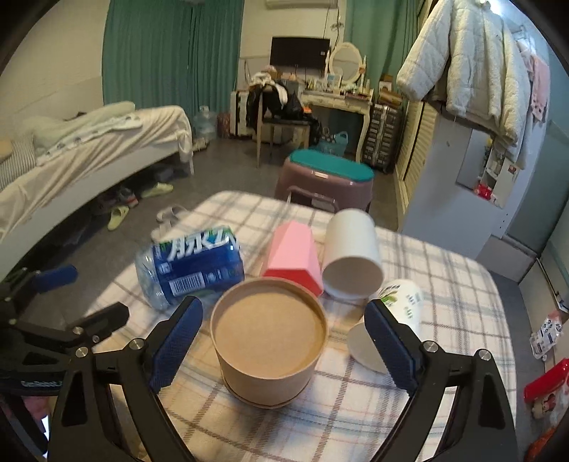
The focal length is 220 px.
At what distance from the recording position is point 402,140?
6.263 ft

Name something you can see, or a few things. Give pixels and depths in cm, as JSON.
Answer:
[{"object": "checked worktop", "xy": [445, 284], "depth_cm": 27.1}, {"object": "brown paper cup", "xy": [269, 338], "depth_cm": 12.7}]

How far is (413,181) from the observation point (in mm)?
1267

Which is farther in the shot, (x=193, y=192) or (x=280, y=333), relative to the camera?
(x=193, y=192)

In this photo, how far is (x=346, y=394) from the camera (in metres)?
0.161

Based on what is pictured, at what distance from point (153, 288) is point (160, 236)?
0.969 m

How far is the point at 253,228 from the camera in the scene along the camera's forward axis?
13.60 inches

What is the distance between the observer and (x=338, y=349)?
20.0cm

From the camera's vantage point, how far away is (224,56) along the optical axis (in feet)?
7.628

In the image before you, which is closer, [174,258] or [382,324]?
[382,324]

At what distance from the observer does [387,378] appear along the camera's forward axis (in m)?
0.172

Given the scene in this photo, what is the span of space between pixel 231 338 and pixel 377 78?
106.83 inches

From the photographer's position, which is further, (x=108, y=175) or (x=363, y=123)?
(x=363, y=123)

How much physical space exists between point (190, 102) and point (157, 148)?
249.5 centimetres

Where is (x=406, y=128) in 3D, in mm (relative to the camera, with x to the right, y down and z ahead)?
(1237, -1119, 1770)

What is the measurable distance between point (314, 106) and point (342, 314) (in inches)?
97.49

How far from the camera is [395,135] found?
1821 mm

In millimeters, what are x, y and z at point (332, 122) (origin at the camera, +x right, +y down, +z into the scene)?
(543, -1331, 2211)
